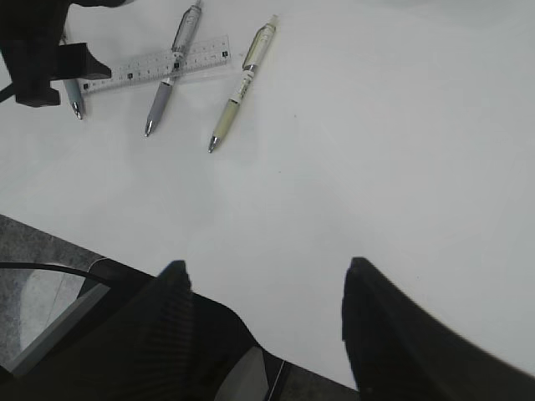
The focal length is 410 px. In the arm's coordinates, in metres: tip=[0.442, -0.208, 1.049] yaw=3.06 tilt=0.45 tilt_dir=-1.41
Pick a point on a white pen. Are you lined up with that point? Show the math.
White pen: pixel (264, 35)
Where the gripper would land: (292, 214)
Error right in the picture ≈ -0.026 m
Error up in the picture ≈ 0.172 m
Picture right, in the arm's axes = (cos(yaw), sin(yaw)) = (cos(3.06), sin(3.06)) = (-0.997, 0.082)
Picture up, in the arm's axes = (-sin(yaw), cos(yaw)) = (-0.082, -0.997)
Move = error right * picture right + error up * picture up = -0.026 * (-0.997, 0.082) + 0.172 * (-0.082, -0.997) = (0.012, -0.174) m
Goal = tip + move = (0.442, -0.208) + (0.012, -0.174) = (0.454, -0.382) m
Length of the move = sqrt(0.012^2 + (-0.174)^2) = 0.174 m
Lined up (within 0.02 m)? 0.174 >= 0.02, so no
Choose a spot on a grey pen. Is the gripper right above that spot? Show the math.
Grey pen: pixel (192, 16)
Where the gripper would land: (292, 214)
Error right in the picture ≈ -0.097 m
Error up in the picture ≈ 0.195 m
Picture right, in the arm's axes = (cos(yaw), sin(yaw)) = (cos(3.06), sin(3.06)) = (-0.997, 0.082)
Picture up, in the arm's axes = (-sin(yaw), cos(yaw)) = (-0.082, -0.997)
Move = error right * picture right + error up * picture up = -0.097 * (-0.997, 0.082) + 0.195 * (-0.082, -0.997) = (0.081, -0.202) m
Goal = tip + move = (0.442, -0.208) + (0.081, -0.202) = (0.523, -0.410) m
Length of the move = sqrt(0.081^2 + (-0.202)^2) = 0.218 m
Lined up (within 0.02 m)? 0.218 >= 0.02, so no
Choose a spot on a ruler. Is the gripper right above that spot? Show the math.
Ruler: pixel (211, 53)
Where the gripper would land: (292, 214)
Error right in the picture ≈ -0.080 m
Error up in the picture ≈ 0.158 m
Picture right, in the arm's axes = (cos(yaw), sin(yaw)) = (cos(3.06), sin(3.06)) = (-0.997, 0.082)
Picture up, in the arm's axes = (-sin(yaw), cos(yaw)) = (-0.082, -0.997)
Move = error right * picture right + error up * picture up = -0.080 * (-0.997, 0.082) + 0.158 * (-0.082, -0.997) = (0.067, -0.164) m
Goal = tip + move = (0.442, -0.208) + (0.067, -0.164) = (0.509, -0.372) m
Length of the move = sqrt(0.067^2 + (-0.164)^2) = 0.177 m
Lined up (within 0.02 m)? 0.177 >= 0.02, so no
